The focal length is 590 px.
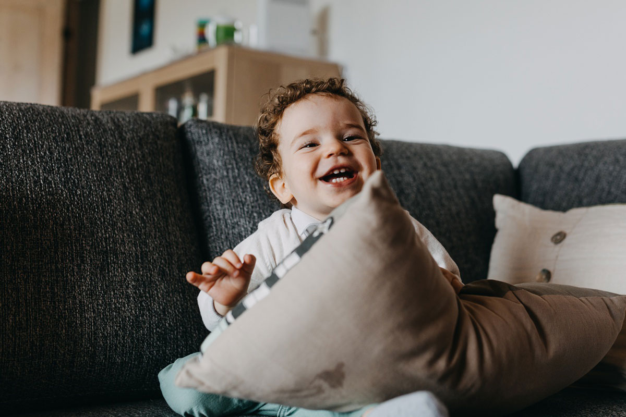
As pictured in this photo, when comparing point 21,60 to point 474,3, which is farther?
point 21,60

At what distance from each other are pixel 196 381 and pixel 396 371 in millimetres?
220

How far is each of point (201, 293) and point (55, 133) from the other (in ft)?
1.27

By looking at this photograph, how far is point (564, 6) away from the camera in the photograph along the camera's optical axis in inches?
75.2

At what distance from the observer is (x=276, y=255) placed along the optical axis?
0.98 m

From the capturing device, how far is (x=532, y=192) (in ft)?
5.09

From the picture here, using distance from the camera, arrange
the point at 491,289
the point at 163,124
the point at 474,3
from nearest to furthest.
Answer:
the point at 491,289, the point at 163,124, the point at 474,3

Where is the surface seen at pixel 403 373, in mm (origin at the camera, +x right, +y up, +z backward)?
(99, -180, -645)

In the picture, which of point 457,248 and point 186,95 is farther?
point 186,95

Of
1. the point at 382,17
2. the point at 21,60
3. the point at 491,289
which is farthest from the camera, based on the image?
the point at 21,60

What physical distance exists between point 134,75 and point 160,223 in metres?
2.35

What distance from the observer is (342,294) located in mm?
614

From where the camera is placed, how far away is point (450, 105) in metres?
2.30

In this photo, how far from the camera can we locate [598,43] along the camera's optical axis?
181 cm

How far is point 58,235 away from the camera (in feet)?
3.12

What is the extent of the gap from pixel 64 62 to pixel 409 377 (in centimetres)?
512

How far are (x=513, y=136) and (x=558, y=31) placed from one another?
1.21 ft

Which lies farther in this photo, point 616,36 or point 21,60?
point 21,60

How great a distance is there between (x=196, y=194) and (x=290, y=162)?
286mm

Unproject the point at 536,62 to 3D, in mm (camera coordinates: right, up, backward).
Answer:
(754, 492, -1997)

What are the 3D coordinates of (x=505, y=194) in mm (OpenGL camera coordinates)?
(509, 36, -1562)

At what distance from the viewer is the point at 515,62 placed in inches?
81.4

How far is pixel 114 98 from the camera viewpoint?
11.2 ft
